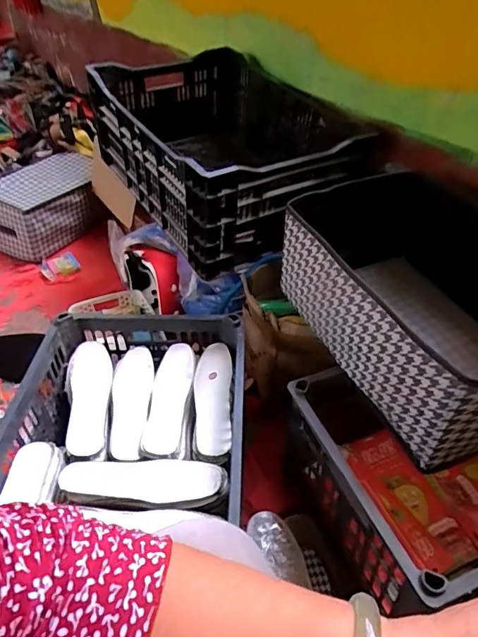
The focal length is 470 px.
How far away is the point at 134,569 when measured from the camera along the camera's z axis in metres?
0.265

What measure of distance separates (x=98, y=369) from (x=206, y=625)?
0.710 metres

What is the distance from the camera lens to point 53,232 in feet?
5.261

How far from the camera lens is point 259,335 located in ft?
3.083

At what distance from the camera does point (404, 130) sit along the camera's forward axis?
0.920 m

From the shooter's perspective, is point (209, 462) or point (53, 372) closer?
point (209, 462)

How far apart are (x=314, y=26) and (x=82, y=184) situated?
0.895 metres

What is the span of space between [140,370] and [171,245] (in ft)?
1.495

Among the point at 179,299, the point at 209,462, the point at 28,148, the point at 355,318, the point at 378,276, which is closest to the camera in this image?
the point at 355,318

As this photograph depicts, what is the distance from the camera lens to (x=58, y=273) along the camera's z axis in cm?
148.6

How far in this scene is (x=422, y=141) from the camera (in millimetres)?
916

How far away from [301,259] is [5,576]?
1.945 feet

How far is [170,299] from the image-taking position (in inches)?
45.40

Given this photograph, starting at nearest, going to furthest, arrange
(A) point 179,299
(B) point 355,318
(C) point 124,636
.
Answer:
(C) point 124,636, (B) point 355,318, (A) point 179,299

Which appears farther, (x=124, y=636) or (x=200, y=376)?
(x=200, y=376)

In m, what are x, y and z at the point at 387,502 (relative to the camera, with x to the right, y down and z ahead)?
(0.244, 0.303, 0.772)

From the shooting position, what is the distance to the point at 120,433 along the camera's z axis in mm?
745

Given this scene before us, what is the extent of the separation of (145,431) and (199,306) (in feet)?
1.262

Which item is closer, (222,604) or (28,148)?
(222,604)

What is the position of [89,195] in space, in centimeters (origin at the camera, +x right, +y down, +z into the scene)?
(-49.9, -41.0, 156.1)

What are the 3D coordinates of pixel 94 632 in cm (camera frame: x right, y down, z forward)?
(-7.4, 16.2, 24.2)

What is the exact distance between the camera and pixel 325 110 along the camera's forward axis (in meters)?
1.042

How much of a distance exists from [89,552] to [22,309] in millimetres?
1257
